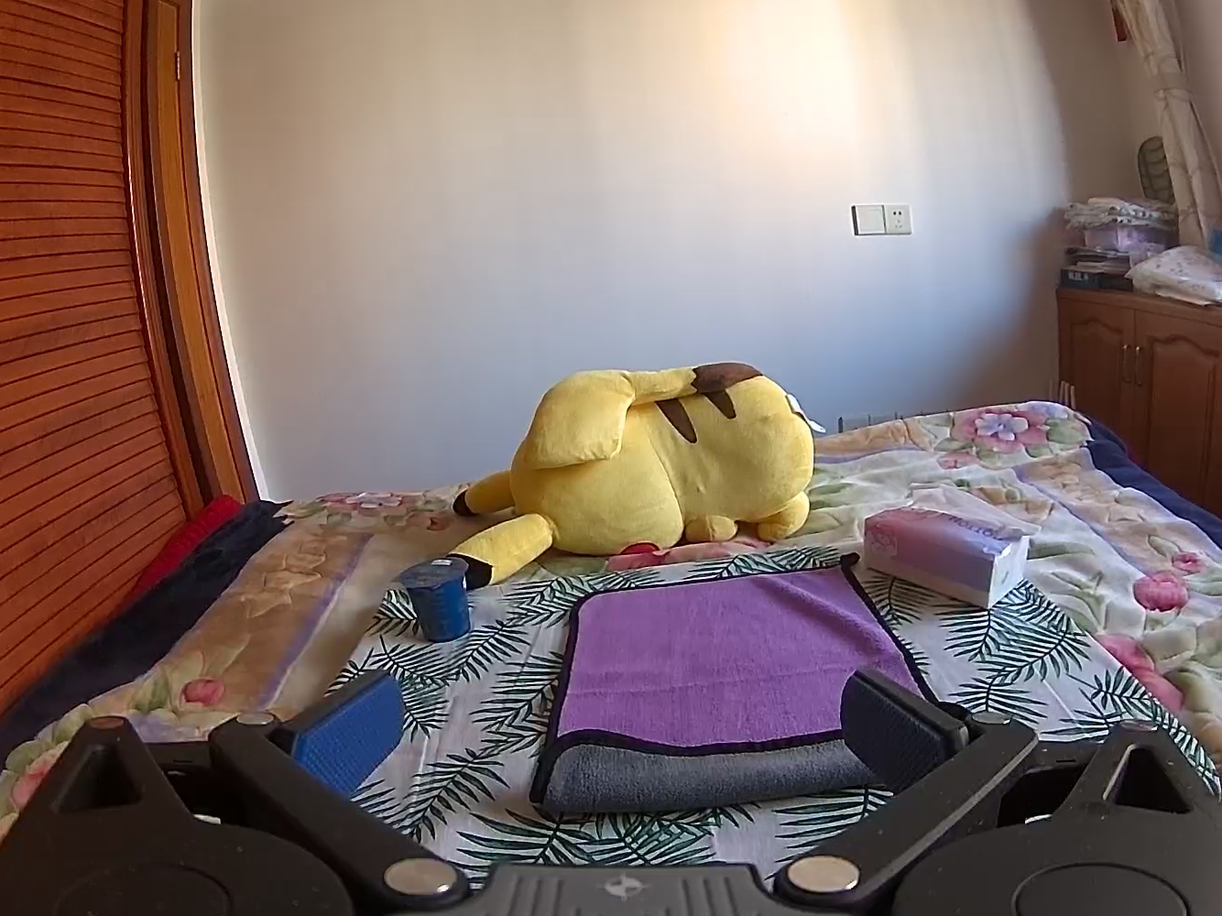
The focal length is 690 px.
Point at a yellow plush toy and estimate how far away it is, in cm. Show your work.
Pixel: (622, 460)
Edge pixels: (614, 371), (640, 543)
Apparent size = √((640 - 614)² + (543 - 371)²) = 174 px
Actual size ≈ 21.0 cm
Distance from the camera = focal length · actual size / apparent size = 690 · 21.0 / 174 = 83.3 cm
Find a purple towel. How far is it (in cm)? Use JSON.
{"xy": [699, 695], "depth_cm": 50.3}
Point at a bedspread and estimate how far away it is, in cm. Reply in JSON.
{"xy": [1121, 629], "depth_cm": 51.5}
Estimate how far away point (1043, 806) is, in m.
0.081
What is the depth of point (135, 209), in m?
0.706
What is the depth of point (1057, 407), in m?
1.041
